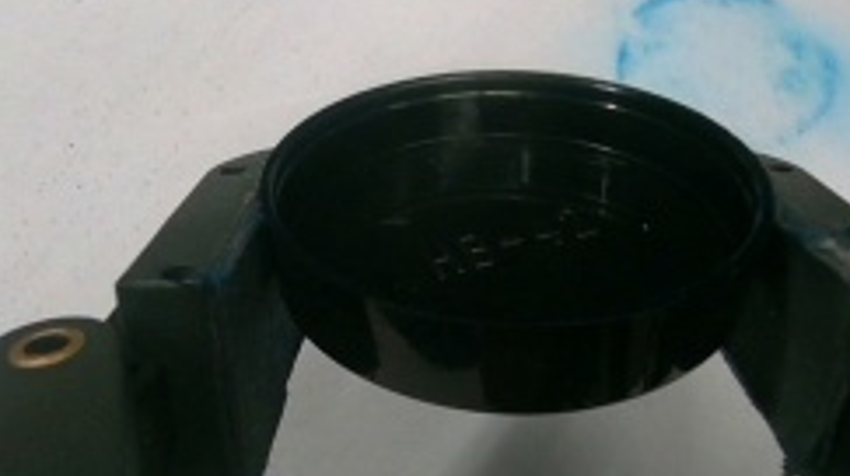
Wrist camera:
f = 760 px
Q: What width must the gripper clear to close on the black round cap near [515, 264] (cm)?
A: 5 cm.
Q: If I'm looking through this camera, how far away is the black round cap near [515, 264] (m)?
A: 0.10 m.
